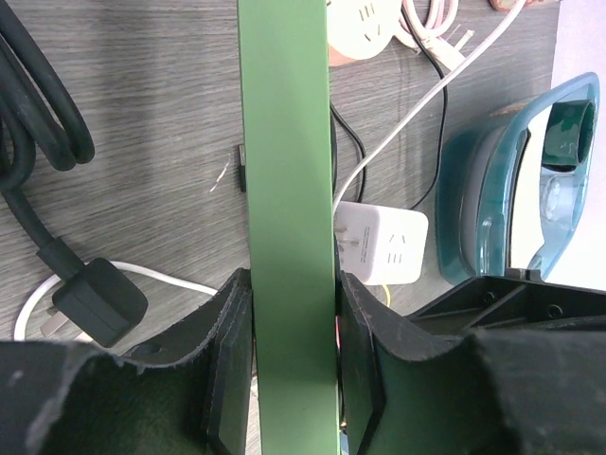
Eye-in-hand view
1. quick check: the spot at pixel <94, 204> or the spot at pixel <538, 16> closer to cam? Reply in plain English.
Between the spot at pixel <538, 16> and the spot at pixel <94, 204>, the nearer to the camera turns out to be the spot at pixel <94, 204>.
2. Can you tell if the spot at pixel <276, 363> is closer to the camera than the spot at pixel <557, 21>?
Yep
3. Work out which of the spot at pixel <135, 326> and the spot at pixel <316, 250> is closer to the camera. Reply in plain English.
Depth-wise, of the spot at pixel <135, 326> and the spot at pixel <316, 250>, the nearer is the spot at pixel <316, 250>.
